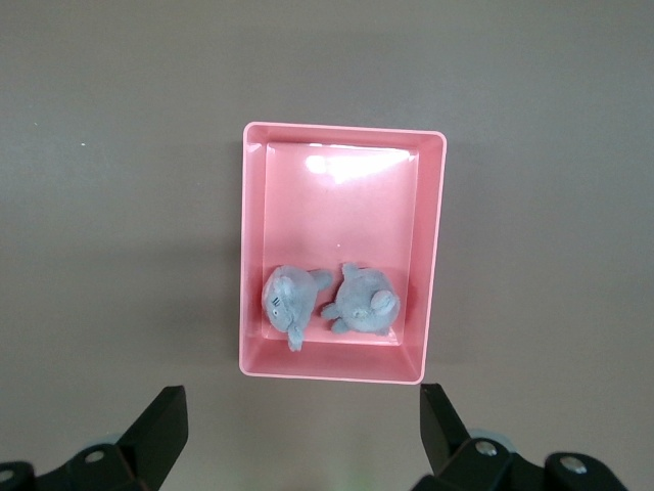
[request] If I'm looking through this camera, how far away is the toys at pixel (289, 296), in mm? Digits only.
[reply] 525
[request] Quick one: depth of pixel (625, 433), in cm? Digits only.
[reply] 63.2
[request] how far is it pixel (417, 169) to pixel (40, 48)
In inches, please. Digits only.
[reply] 21.8
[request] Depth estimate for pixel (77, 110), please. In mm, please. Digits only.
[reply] 559
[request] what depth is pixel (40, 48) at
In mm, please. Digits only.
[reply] 545
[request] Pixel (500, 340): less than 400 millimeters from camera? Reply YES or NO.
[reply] NO
